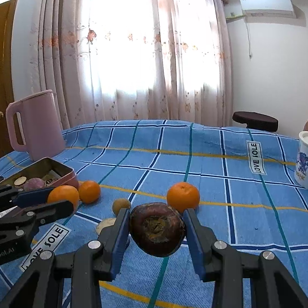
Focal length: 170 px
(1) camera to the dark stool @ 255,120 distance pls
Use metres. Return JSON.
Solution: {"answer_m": 1.651}
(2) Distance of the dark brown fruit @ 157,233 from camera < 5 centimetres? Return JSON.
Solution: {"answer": false}
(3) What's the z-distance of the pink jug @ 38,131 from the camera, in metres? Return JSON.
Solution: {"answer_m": 0.427}
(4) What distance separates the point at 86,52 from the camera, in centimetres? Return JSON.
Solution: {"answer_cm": 96.9}
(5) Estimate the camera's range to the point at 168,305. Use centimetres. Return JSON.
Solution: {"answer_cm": 10.3}
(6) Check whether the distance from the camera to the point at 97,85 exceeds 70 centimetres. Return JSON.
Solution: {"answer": true}
